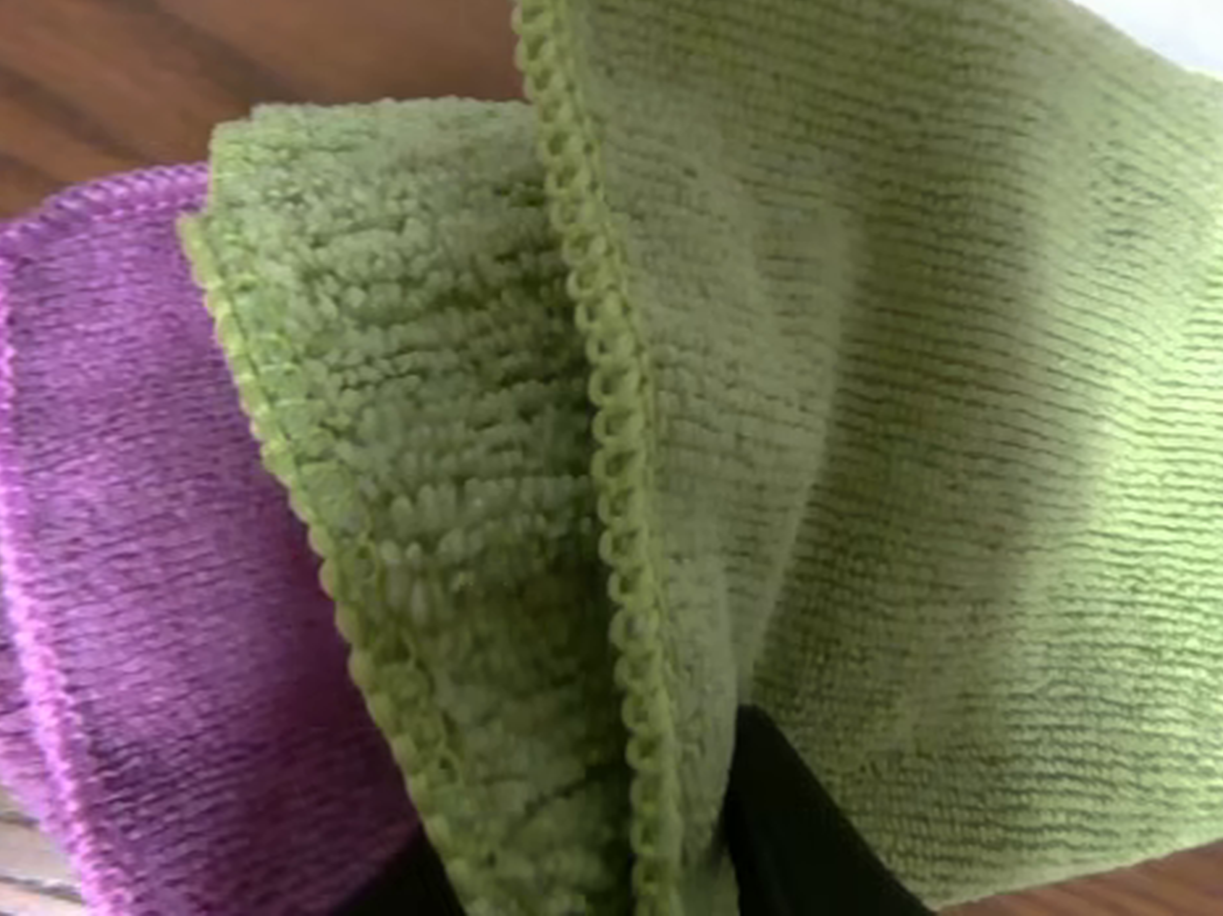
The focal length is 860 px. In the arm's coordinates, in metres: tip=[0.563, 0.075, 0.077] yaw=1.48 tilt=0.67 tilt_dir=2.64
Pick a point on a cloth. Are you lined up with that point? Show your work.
Cloth: pixel (145, 694)
Spot straight below the gripper: (625, 746)
Error right in the picture ≈ -0.055 m
Error up in the picture ≈ 0.003 m
Picture right, in the arm's axes = (cos(yaw), sin(yaw)) = (cos(1.48), sin(1.48)) = (0.091, 0.996)
Picture up, in the arm's axes = (-sin(yaw), cos(yaw)) = (-0.996, 0.091)
Move = error right × picture right + error up × picture up = -0.055 × (0.091, 0.996) + 0.003 × (-0.996, 0.091) = (-0.008, -0.055) m
Goal = tip + move = (0.563, 0.075) + (-0.008, -0.055) = (0.555, 0.020) m
Distance to move = √((-0.008)² + (-0.055)²) = 0.056 m
Lined up (within 0.02 m)? 0.056 ≥ 0.02, so no
